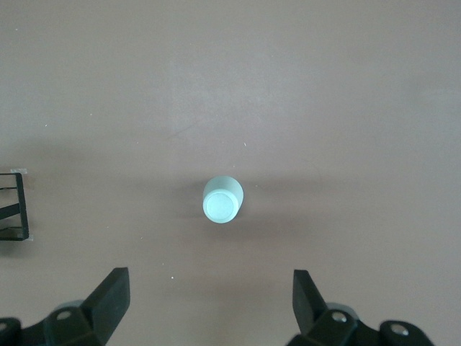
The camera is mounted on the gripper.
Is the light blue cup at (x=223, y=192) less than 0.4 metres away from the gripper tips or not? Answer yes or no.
yes
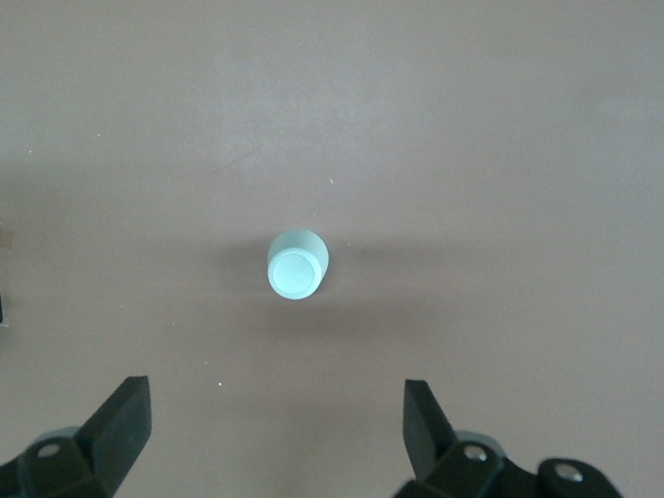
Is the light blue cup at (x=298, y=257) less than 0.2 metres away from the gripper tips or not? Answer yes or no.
no
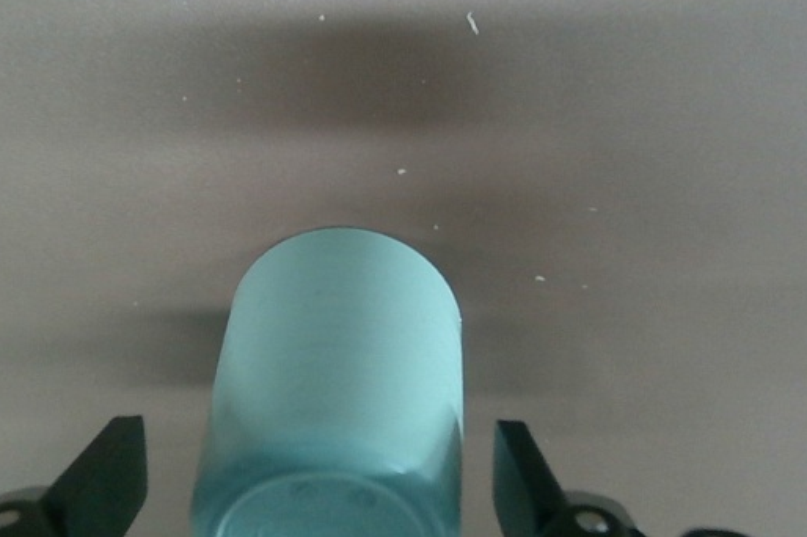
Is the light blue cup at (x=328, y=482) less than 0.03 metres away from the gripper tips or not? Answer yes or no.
no
